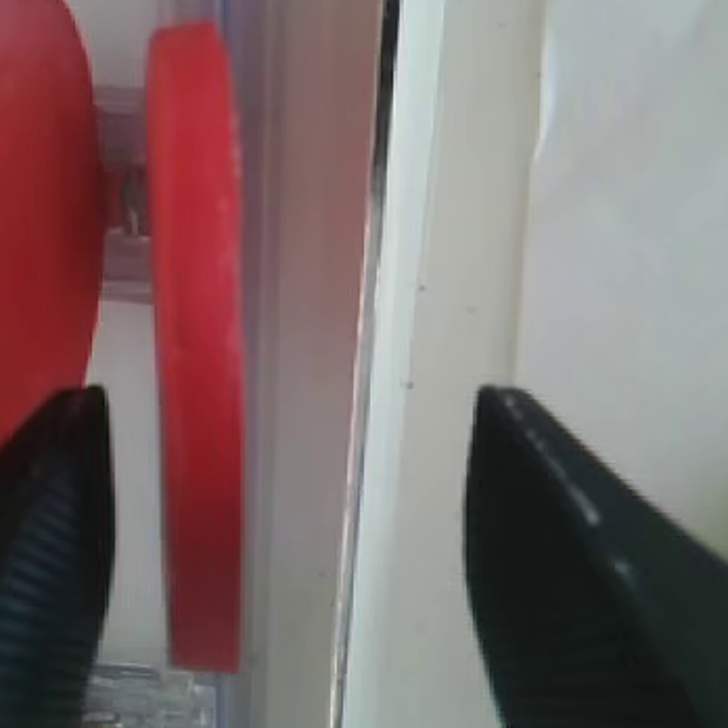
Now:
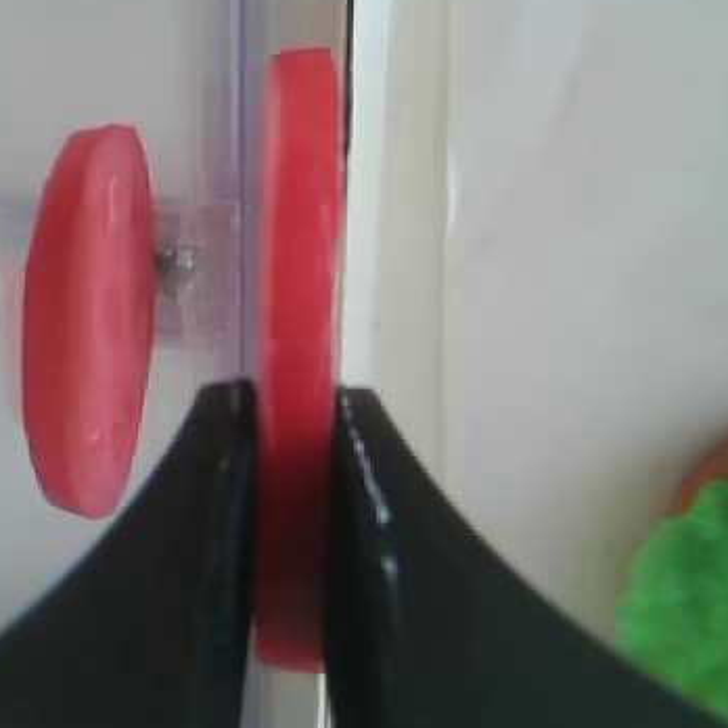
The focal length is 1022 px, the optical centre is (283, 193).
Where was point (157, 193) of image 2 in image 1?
[106, 82]
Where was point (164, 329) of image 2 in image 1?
[117, 275]
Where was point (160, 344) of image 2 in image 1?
[111, 294]
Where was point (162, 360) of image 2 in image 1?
[112, 317]
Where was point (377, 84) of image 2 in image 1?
out of view
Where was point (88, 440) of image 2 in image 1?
moved
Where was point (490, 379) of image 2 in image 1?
[582, 361]
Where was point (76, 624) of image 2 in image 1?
on the gripper
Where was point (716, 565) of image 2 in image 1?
out of view
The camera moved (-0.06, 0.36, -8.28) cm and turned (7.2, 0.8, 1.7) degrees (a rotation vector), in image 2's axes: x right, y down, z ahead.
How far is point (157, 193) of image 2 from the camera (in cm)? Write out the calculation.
Same point in image 1: (106, 82)
Lens distortion: small
Corrected for the turn = (106, 82) rotated by (-7.2, -0.8, -1.7) degrees = (91, 216)
Shift in x = 91 - 157 = -66 px
Pixels from centre = 91 - 283 = -192 px
Depth = (focal length * move right - pixels from centre * move ahead) / shift = (1022 * (-0.06) - (-192) * (-8.28)) / (-66) = (-61.32 - 1589.76) / (-66) = -1651.08 / (-66) = 25.0 cm
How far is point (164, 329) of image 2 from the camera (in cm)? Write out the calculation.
Same point in image 1: (117, 275)
Lens distortion: small
Corrected for the turn = (117, 275) rotated by (-7.2, -0.8, -1.7) degrees = (104, 412)
Shift in y = 412 - 329 = 83 px
Pixels from centre = 412 - 193 = 219 px
Depth = (focal length * move down - pixels from centre * move ahead) / shift = (1022 * 0.36 - 219 * (-8.28)) / 83 = (367.92 - (-1813.32)) / 83 = 2181.24 / 83 = 26.3 cm
